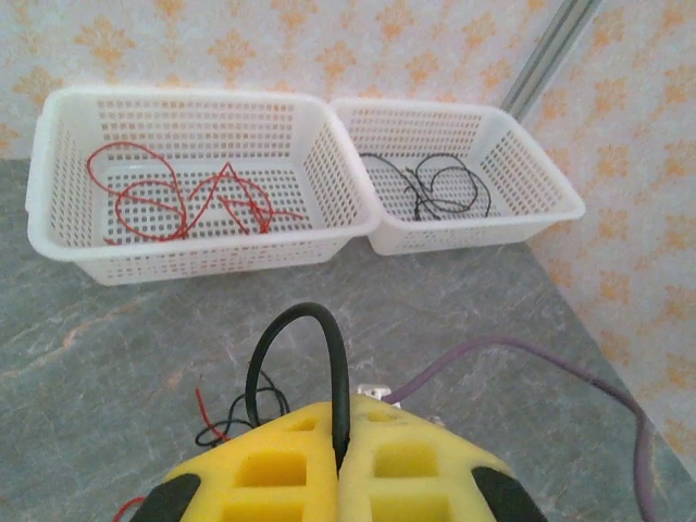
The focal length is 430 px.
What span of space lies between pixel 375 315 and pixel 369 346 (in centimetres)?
4.5

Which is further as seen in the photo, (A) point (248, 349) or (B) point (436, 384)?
(B) point (436, 384)

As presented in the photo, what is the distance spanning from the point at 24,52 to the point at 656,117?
0.774 metres

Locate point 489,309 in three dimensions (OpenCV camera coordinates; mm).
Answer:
(205, 66, 596)

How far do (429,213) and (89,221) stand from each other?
0.466m

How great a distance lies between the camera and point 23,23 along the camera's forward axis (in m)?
0.444

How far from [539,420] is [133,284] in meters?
0.501

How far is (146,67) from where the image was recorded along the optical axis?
1.703 feet

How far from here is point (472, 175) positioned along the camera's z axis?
0.774 metres

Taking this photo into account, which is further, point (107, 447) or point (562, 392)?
point (562, 392)

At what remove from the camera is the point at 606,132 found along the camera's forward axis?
24.77 inches

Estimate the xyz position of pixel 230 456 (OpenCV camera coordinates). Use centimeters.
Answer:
(-1.8, 3.1, 6.7)

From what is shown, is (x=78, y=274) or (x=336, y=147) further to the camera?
(x=336, y=147)

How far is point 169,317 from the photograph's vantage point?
46.9 centimetres

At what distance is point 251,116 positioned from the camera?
1.960ft

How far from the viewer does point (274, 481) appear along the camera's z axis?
0.232ft

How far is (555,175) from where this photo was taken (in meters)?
0.665

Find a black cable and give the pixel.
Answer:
[308, 313]
